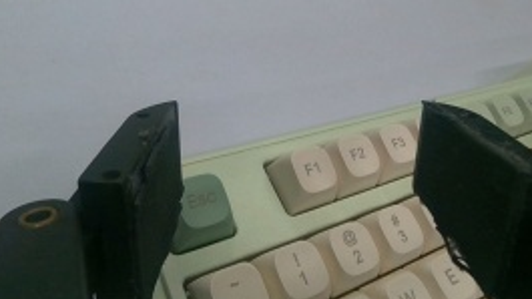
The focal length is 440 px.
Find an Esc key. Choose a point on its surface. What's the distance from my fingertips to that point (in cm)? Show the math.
Where the fingertips would meet: at (293, 136), depth ≈ 11.2 cm
Esc key: at (203, 207), depth ≈ 11.8 cm
Ahead = object depth - fingertip depth = 11.8 - 11.2 = 0.6 cm
Right of the fingertips ≈ -2.4 cm
Down from the fingertips ≈ 1.9 cm
Straight-line distance = sqrt(ahead^2 + right^2 + down^2) = sqrt(0.6^2 + (-2.4)^2 + 1.9^2) = 3.1 cm
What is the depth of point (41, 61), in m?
0.187
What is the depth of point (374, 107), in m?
0.226
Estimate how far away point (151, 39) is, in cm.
21.5
